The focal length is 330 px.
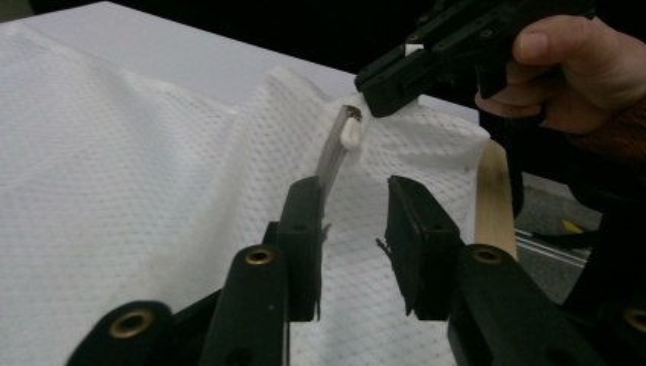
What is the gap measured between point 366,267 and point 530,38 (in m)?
0.14

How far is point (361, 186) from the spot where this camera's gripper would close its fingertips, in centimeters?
9.6

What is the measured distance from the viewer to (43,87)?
0.890 feet

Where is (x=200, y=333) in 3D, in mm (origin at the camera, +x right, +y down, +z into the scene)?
(-26, 31, 68)

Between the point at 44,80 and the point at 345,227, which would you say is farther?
the point at 44,80

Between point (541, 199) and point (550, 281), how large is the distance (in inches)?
16.69

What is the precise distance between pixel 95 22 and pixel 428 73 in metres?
0.39

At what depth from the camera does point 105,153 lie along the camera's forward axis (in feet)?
0.75

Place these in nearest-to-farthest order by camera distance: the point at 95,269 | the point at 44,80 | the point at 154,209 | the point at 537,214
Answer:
the point at 95,269 → the point at 154,209 → the point at 44,80 → the point at 537,214

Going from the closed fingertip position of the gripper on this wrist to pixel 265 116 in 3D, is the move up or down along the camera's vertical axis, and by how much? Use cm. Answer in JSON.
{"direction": "up", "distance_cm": 5.0}

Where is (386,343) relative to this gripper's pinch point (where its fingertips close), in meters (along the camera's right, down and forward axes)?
(0.021, 0.072, 0.049)

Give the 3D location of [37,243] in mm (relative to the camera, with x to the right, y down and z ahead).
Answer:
(-152, 32, 174)

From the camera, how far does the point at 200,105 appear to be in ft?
0.92

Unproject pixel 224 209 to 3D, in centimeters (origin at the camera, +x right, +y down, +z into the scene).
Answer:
(-6.0, 1.6, 20.2)

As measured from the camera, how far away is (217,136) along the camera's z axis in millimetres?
258

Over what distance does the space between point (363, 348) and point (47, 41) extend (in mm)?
394

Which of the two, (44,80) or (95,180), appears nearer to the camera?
(95,180)

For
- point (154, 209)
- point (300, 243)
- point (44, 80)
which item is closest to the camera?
point (300, 243)

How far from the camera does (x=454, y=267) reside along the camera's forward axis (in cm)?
7.0

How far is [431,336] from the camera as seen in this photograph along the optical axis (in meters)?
0.17

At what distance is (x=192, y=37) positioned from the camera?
0.39m

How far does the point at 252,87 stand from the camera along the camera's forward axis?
0.33 m

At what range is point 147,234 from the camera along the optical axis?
189 millimetres

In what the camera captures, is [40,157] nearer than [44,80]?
Yes

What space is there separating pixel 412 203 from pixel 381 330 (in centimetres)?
10.8

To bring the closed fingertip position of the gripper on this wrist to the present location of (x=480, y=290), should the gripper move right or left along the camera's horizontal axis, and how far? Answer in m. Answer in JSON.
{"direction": "right", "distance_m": 0.018}
